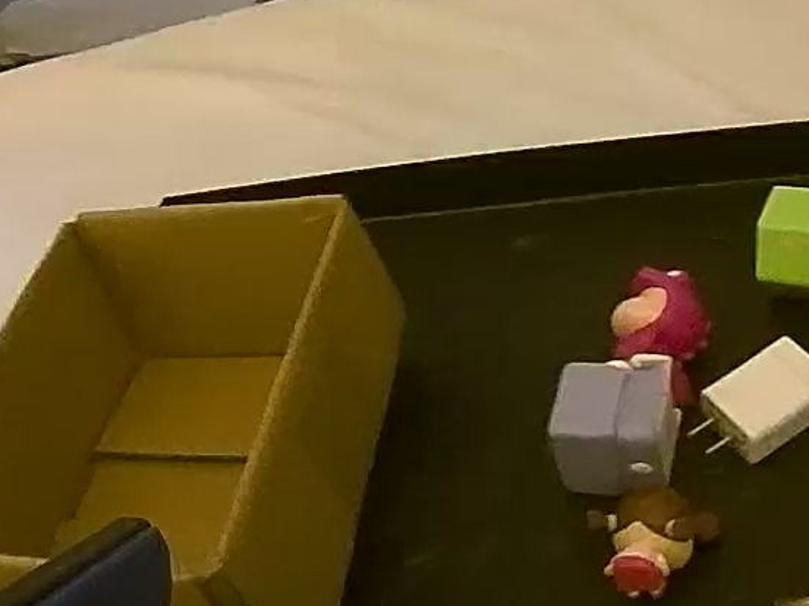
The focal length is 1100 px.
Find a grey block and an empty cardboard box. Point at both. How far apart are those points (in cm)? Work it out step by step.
Grey block: at (608, 425), depth ≈ 38.9 cm
Empty cardboard box: at (180, 414), depth ≈ 47.3 cm
Gap across the image ≈ 18.4 cm
Depth gap = 47.3 - 38.9 = 8.4 cm
Distance = √(gap across the image² + depth gap²) = √(18.4² + 8.4²) = 20.2 cm
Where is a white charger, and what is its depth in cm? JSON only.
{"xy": [770, 400], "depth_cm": 40.6}
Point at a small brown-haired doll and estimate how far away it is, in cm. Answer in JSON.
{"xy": [652, 539], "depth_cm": 36.6}
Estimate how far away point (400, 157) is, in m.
0.61
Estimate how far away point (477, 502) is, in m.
0.42
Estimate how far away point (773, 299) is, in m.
0.47
